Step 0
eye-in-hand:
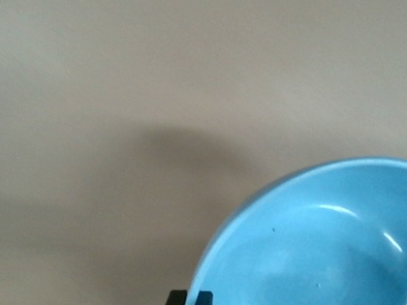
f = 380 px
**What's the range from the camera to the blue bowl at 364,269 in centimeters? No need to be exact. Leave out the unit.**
18

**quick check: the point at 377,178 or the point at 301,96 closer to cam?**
point at 377,178

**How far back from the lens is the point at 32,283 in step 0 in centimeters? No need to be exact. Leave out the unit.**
24

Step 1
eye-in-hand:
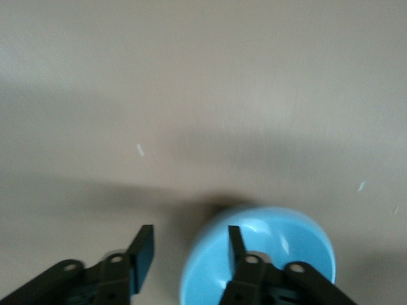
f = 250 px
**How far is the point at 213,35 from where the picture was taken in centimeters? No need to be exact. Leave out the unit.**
21

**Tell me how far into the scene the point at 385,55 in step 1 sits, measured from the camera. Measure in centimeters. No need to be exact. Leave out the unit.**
23

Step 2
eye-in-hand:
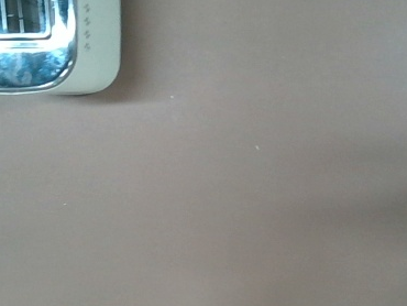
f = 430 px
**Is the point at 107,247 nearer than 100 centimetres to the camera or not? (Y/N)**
Y.

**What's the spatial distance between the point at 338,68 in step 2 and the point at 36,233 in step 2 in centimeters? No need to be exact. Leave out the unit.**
50

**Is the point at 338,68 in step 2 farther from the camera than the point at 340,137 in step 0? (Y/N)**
Y.

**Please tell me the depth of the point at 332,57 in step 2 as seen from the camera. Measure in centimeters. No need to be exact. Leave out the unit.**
58

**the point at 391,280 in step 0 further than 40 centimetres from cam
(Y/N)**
N.

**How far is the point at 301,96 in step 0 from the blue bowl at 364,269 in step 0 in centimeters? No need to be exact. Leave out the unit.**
12

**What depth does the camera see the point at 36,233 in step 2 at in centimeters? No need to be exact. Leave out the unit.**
65

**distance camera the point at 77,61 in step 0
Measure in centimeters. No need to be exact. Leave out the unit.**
23

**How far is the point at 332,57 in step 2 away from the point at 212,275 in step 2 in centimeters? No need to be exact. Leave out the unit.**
36

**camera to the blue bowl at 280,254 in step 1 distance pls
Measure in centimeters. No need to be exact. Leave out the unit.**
23

